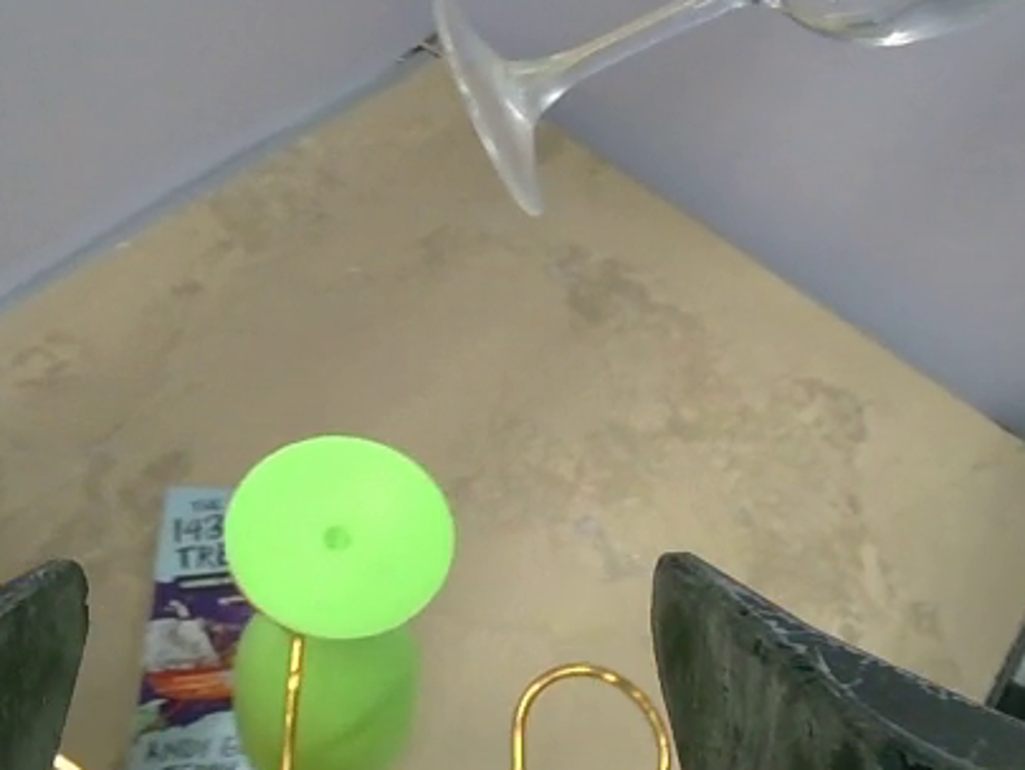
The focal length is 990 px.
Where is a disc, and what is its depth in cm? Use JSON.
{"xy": [337, 530], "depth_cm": 32.7}
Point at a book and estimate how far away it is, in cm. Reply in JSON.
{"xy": [186, 738], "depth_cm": 55.5}
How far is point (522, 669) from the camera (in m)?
0.633
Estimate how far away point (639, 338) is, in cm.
81.7
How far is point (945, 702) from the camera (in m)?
0.089
